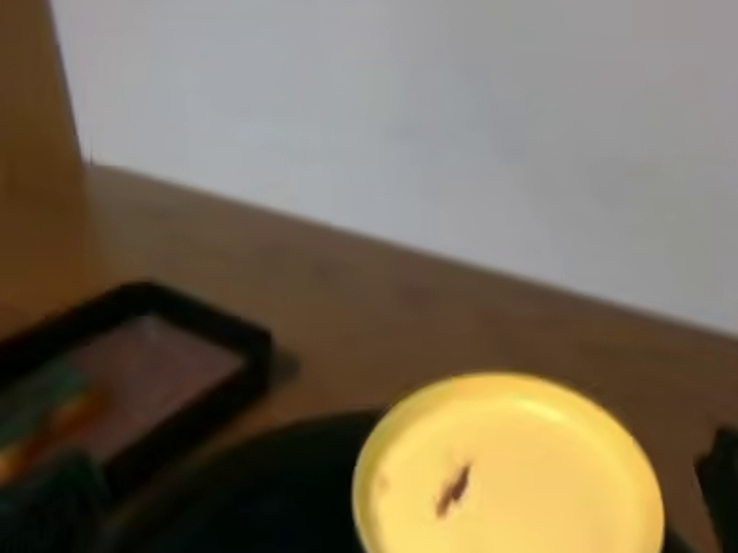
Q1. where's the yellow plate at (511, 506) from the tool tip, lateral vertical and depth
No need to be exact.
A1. 8 cm to the right, then 23 cm down, then 22 cm forward

